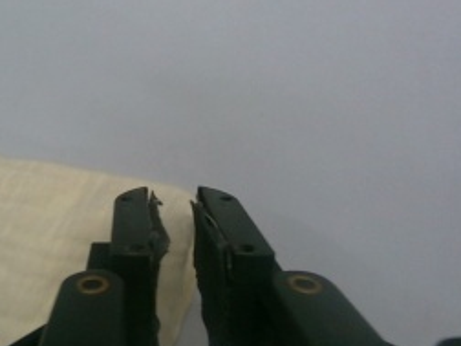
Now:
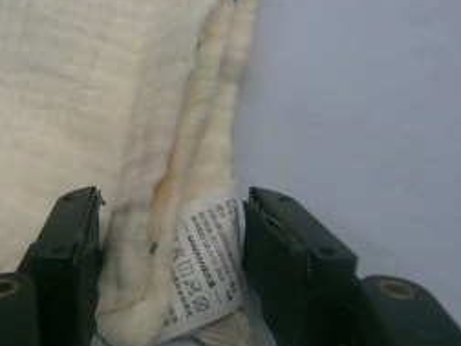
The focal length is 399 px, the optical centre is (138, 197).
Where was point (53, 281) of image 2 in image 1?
on the gripper
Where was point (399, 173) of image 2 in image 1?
out of view
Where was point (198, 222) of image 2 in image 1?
out of view
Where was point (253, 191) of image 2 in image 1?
on the gripper
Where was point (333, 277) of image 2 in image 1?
on the gripper
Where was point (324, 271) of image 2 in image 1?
on the gripper
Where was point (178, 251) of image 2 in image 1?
out of view
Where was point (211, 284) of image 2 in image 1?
out of view
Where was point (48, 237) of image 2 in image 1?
on the gripper
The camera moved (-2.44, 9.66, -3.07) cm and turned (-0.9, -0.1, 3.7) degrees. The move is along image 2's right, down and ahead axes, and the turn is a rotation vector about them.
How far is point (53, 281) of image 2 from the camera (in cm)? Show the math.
In image 1: it moves with the camera, so can't triangulate
Depth ~ 7.0 cm
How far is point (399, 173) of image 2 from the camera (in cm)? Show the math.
In image 1: out of view, so can't triangulate
Depth ~ 11.9 cm
